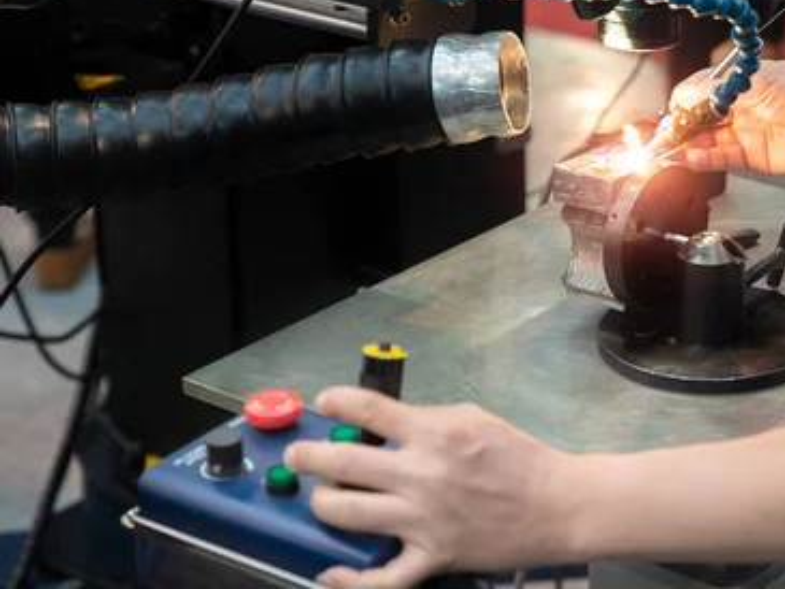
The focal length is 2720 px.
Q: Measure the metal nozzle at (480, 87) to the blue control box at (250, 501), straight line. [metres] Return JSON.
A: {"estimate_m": 0.32}
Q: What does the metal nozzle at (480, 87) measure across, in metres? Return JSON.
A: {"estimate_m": 0.07}
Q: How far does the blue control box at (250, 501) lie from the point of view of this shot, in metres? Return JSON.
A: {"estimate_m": 1.74}
